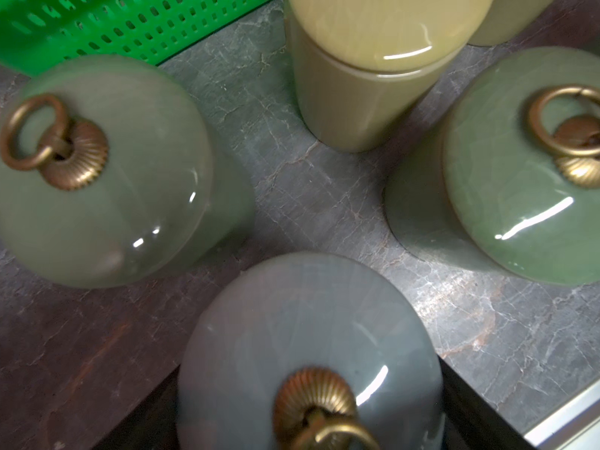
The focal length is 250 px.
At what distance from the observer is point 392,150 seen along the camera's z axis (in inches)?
6.80

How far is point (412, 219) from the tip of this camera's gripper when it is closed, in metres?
0.08

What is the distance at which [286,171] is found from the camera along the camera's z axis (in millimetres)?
175

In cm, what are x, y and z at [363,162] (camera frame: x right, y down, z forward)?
(4.4, -4.1, 17.3)

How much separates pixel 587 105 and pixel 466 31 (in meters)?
0.04

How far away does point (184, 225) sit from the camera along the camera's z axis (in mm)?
89

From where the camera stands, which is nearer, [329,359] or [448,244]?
[329,359]

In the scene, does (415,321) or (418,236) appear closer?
(415,321)

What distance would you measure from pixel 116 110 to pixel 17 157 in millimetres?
31

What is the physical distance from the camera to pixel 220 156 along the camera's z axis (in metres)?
0.11

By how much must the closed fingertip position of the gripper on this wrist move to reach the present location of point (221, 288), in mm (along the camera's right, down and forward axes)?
(-56, -10, 76)

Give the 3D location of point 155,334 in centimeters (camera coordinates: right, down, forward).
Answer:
(-9.5, 6.7, 17.1)

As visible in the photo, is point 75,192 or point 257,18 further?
point 257,18

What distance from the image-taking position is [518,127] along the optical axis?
0.08 m

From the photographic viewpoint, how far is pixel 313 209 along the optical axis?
17.2 cm

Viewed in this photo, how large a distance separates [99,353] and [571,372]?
0.31 meters

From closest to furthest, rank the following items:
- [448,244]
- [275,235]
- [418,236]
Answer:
[448,244] → [418,236] → [275,235]

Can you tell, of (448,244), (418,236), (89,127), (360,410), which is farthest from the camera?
(418,236)

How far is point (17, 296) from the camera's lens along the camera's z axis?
0.580 feet

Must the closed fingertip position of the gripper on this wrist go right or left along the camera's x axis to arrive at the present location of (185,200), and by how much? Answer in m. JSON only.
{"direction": "left", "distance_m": 0.043}

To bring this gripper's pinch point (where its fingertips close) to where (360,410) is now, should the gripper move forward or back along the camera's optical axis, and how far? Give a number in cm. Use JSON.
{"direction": "back", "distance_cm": 3.6}

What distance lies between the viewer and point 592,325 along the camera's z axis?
156mm

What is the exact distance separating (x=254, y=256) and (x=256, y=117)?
0.09 meters

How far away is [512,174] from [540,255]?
2.6cm

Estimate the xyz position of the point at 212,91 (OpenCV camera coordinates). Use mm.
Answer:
(-62, -88, 181)

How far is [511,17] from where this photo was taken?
5.93 inches

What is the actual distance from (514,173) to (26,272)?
0.28 m
